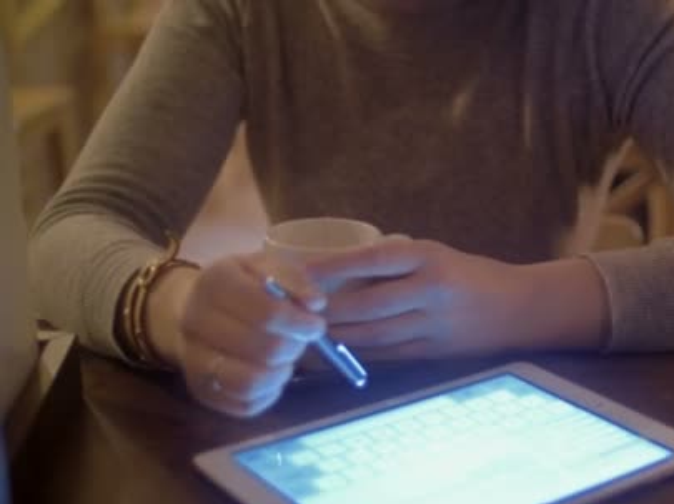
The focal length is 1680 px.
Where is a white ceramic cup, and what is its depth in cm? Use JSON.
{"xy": [317, 237], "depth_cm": 115.2}
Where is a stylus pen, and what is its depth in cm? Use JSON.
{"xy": [327, 345], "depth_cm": 109.1}
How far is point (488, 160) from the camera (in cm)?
155.4
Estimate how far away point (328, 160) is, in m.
1.560
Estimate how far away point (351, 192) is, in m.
1.552
